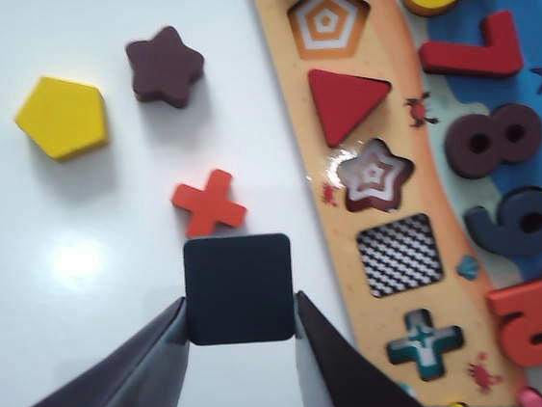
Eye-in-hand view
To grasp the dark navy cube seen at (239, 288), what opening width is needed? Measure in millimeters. I'd say 28 mm.
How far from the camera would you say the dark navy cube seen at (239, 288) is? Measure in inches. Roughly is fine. 4 in, roughly.
